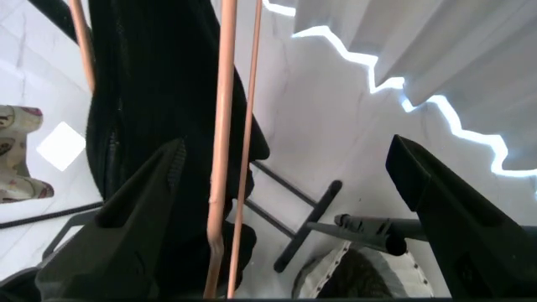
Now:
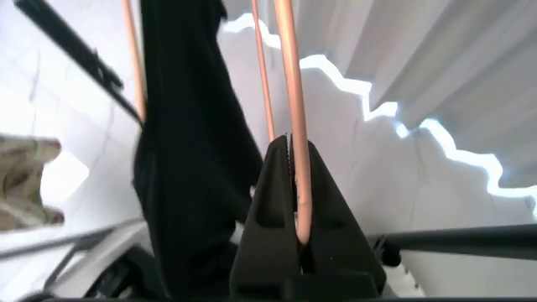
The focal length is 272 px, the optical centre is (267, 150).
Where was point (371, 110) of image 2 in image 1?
[376, 85]
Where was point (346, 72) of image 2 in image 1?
[350, 45]
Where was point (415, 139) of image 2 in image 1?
[422, 113]
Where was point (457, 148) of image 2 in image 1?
[462, 127]
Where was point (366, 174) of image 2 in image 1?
[368, 150]
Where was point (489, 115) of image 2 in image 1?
[503, 91]
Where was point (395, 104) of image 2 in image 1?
[402, 79]
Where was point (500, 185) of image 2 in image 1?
[503, 167]
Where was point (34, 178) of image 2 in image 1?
[18, 148]
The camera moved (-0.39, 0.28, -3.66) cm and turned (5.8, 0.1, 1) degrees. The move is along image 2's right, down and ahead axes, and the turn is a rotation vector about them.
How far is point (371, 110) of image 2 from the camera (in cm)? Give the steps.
In image 1: (376, 85)
Lens distortion: small
Corrected for the turn = (376, 85) rotated by (-5.8, -0.1, -1) degrees = (372, 112)
Parallax in y = 112 − 110 = 2 px, too small to triangulate
Depth ≈ 122.2 cm
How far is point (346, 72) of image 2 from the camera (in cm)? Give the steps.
In image 1: (350, 45)
Lens distortion: small
Corrected for the turn = (350, 45) rotated by (-5.8, -0.1, -1) degrees = (345, 74)
Parallax in y = 74 − 72 = 2 px, too small to triangulate
Depth ≈ 117.9 cm
